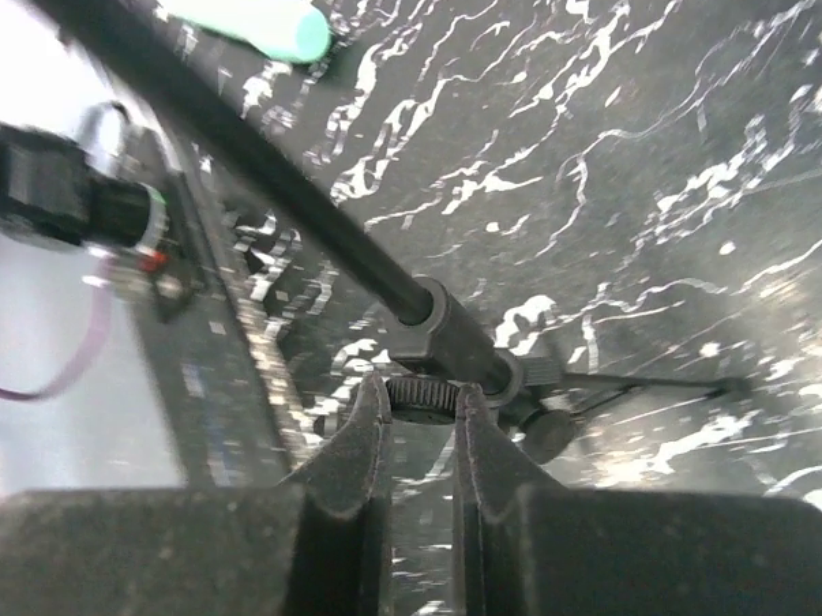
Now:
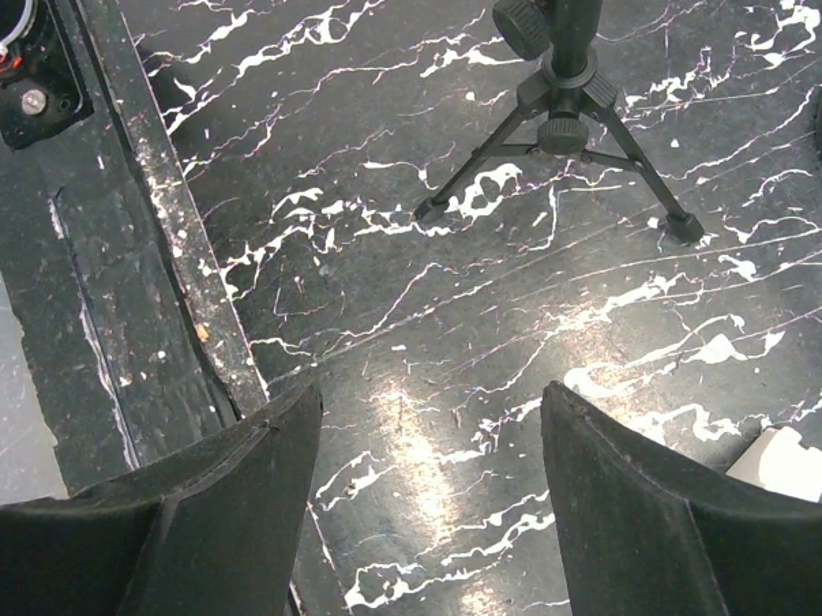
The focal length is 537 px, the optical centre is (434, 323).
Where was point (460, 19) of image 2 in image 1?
[474, 146]
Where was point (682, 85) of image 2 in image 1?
[727, 173]
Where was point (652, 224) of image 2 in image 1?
[708, 351]
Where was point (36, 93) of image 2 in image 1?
[171, 277]
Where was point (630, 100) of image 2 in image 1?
[664, 204]
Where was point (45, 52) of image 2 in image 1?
[179, 245]
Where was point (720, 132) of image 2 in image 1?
[786, 226]
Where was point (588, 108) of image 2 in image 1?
moved
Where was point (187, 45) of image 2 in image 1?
[263, 219]
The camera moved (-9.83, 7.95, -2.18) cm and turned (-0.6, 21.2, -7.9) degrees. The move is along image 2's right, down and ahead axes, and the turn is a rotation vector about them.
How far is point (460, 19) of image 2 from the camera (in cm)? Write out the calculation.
Match in image 1: (474, 146)
Lens distortion: small
Without the rotation = (474, 146) rotated by (0.6, -21.2, 7.9) degrees = (297, 127)
Shift in x = 297 − 460 = -163 px
Pixels from centre = 297 − 434 = -137 px
Depth = (focal length × move right − pixels from centre × move ahead) / shift = (537 × (-9.83) − (-137) × (-2.18)) / (-163) = (-5278.71 − 298.66) / (-163) = -5577.37 / (-163) = 34.2 cm
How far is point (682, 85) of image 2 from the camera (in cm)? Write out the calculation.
Match in image 1: (727, 173)
Lens distortion: small
Without the rotation = (727, 173) rotated by (0.6, -21.2, 7.9) degrees = (520, 209)
Shift in x = 520 − 682 = -162 px
Pixels from centre = 520 − 434 = 86 px
Depth = (focal length × move right − pixels from centre × move ahead) / shift = (537 × (-9.83) − 86 × (-2.18)) / (-162) = (-5278.71 − (-187.48)) / (-162) = -5091.23 / (-162) = 31.4 cm
